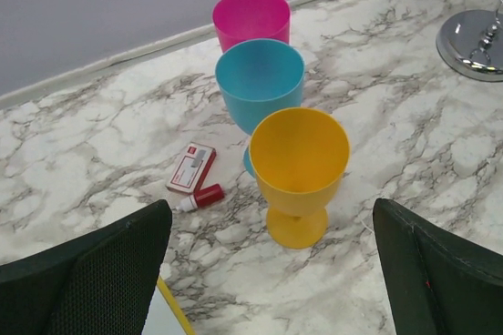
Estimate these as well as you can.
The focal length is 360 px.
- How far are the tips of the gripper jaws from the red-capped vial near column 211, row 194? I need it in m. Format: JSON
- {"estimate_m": 0.302}
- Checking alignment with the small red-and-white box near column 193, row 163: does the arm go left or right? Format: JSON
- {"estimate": "left"}
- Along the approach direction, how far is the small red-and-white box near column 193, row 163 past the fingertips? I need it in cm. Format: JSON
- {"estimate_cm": 21.5}
